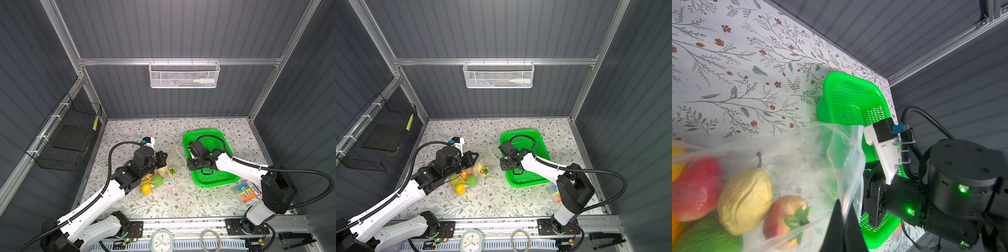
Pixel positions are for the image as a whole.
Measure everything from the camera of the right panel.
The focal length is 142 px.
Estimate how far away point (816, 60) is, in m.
0.46
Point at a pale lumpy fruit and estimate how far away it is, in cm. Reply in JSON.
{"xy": [745, 200], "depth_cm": 16.6}
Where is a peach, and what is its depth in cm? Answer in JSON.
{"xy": [786, 215], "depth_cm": 19.8}
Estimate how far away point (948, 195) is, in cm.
14.3
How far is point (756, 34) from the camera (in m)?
0.35
